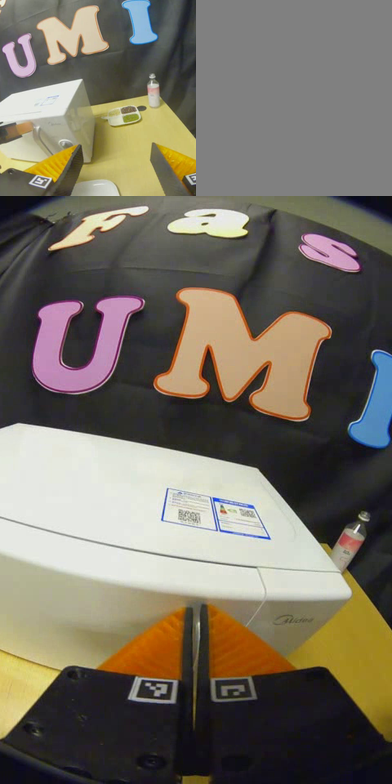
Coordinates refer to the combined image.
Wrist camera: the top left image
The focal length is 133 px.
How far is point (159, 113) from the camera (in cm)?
61.1
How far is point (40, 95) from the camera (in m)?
0.445
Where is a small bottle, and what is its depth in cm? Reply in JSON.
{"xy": [153, 90], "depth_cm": 62.1}
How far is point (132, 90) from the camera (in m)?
0.800
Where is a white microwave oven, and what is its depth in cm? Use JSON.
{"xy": [47, 121], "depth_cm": 30.3}
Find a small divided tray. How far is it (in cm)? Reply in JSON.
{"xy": [123, 114], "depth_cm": 64.5}
